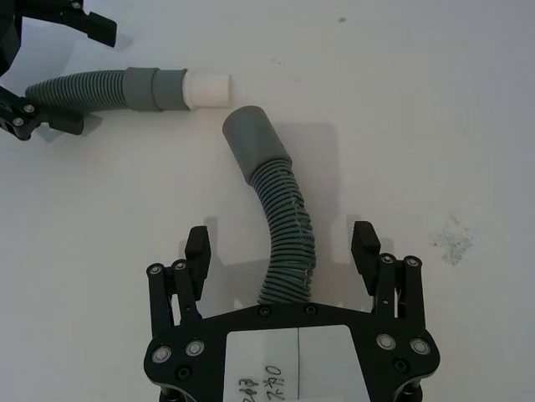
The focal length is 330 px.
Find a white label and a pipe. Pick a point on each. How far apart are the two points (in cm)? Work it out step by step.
White label: pixel (307, 364), depth: about 9.7 cm
Pipe: pixel (144, 90), depth: about 19.2 cm
Difference across the image: about 14.2 cm
Depth difference = 19.2 - 9.7 = 9.5 cm
Total distance = sqrt(difference across the image^2 + depth difference^2) = sqrt(14.2^2 + 9.5^2) = 17.1 cm
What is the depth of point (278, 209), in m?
0.162
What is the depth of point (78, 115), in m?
0.202
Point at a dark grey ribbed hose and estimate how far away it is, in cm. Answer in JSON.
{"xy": [262, 158], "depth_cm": 16.1}
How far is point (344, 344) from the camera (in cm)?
10.4
